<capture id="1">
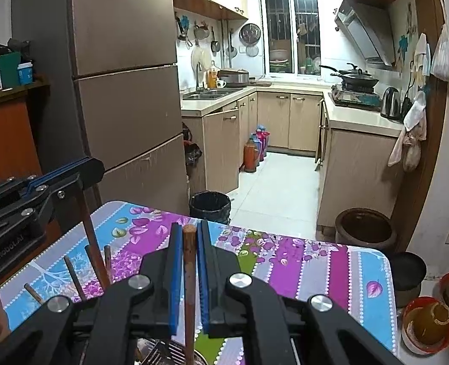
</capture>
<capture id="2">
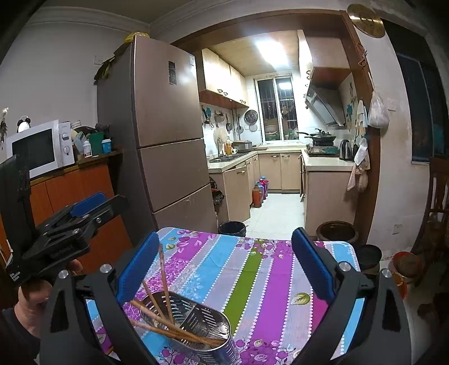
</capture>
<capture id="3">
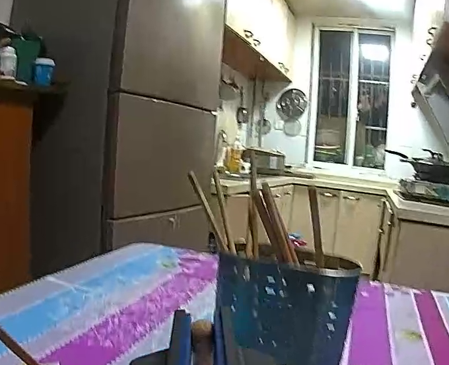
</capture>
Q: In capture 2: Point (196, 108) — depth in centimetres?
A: 113.8 cm
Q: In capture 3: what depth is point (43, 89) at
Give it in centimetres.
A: 103.5 cm
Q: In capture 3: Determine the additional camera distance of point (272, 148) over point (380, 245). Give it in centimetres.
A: 115.3 cm
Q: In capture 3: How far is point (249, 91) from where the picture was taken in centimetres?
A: 368.3 cm
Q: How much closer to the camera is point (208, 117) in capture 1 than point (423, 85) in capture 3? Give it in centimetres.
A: 94.9 cm
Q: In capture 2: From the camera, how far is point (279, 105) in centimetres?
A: 305.3 cm
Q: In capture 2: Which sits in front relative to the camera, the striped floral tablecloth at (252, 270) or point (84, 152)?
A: the striped floral tablecloth at (252, 270)
